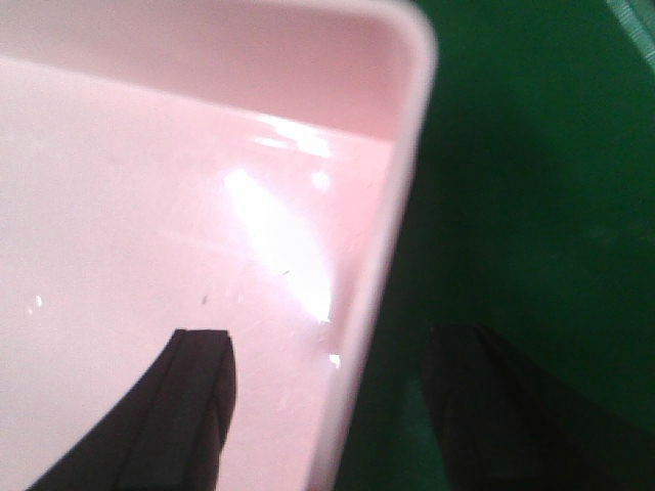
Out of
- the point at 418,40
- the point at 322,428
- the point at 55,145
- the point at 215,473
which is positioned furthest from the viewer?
the point at 55,145

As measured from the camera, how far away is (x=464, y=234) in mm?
207

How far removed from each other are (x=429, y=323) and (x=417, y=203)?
0.050m

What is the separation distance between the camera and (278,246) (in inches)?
8.32

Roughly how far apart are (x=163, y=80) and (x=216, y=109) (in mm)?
25

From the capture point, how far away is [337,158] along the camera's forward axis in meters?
0.212

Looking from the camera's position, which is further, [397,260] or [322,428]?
[397,260]

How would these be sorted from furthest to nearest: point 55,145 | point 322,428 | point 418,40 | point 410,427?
point 55,145
point 410,427
point 322,428
point 418,40

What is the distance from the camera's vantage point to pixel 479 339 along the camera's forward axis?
0.334ft

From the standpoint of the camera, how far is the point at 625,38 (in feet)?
0.664

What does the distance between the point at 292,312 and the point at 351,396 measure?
0.041 m

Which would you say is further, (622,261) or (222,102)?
(222,102)

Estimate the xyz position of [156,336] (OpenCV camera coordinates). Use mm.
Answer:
(-71, 45, 213)

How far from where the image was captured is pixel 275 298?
20.9cm

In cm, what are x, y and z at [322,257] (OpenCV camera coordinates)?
(-0.1, 1.2, 20.8)

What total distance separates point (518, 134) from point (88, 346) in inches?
7.88

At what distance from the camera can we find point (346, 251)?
206mm

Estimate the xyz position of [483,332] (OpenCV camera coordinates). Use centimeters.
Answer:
(3.2, 2.1, 10.4)

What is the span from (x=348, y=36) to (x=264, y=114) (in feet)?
0.235

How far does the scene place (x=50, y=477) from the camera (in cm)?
6.9

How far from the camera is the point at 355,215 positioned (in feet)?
0.682

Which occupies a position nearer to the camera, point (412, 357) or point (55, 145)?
point (412, 357)
